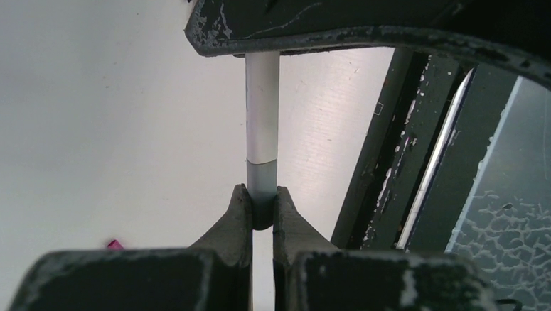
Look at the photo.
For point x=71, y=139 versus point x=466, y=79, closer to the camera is point x=71, y=139.
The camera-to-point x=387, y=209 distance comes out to 0.36 m.
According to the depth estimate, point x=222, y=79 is 0.29 m from the camera.
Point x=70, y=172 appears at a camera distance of 0.28 m.
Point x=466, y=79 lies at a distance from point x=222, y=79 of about 0.27 m.
